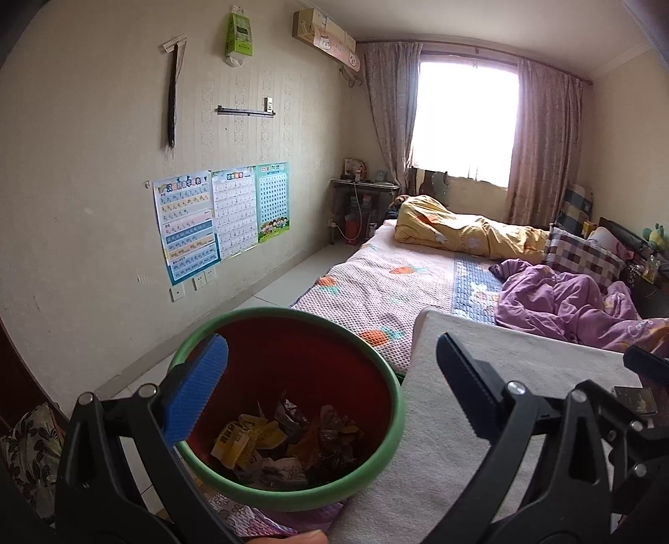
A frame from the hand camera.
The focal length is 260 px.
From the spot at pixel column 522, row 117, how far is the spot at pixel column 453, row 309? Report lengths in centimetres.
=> roughly 239 centimeters
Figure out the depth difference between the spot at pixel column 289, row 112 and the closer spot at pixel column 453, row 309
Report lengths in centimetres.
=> roughly 77 centimeters
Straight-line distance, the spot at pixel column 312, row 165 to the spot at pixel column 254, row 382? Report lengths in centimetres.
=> roughly 225 centimeters
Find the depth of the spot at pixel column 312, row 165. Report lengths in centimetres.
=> roughly 231 centimeters
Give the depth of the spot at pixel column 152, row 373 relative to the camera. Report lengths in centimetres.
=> roughly 110 centimeters
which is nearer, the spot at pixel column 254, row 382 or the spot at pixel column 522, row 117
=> the spot at pixel column 254, row 382
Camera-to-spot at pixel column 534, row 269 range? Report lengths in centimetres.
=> roughly 108 centimeters
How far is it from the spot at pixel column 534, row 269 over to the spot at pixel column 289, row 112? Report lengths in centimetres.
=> roughly 203 centimeters
